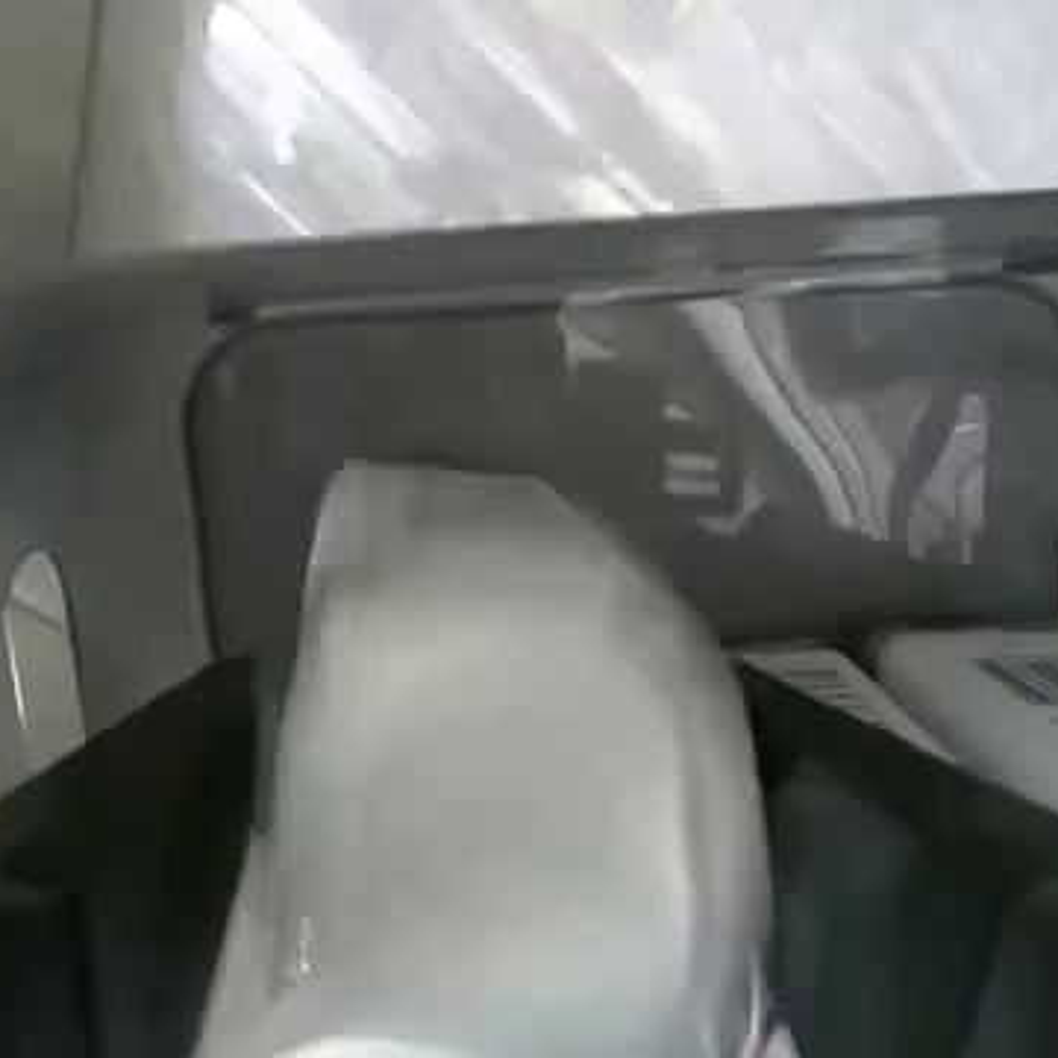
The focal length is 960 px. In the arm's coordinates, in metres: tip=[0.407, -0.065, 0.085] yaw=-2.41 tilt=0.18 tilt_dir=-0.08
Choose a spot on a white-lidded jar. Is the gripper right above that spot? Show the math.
White-lidded jar: at (512, 768)
Spot straight below the gripper: (485, 703)
Error right in the picture ≈ 0.003 m
Error up in the picture ≈ 0.007 m, after correcting for the viewing angle (in raw pixels, the point is below the landing spot)
Picture right, in the arm's axes = (cos(yaw), sin(yaw)) = (cos(-2.41), sin(-2.41)) = (-0.744, -0.668)
Picture up, in the arm's axes = (-sin(yaw), cos(yaw)) = (0.668, -0.744)
Move = error right × picture right + error up × picture up = 0.003 × (-0.744, -0.668) + 0.007 × (0.668, -0.744) = (0.002, -0.007) m
Goal = tip + move = (0.407, -0.065) + (0.002, -0.007) = (0.409, -0.072) m
Distance to move = √(0.002² + (-0.007)²) = 0.007 m
Lined up (within 0.02 m)? 0.007 < 0.02, so yes
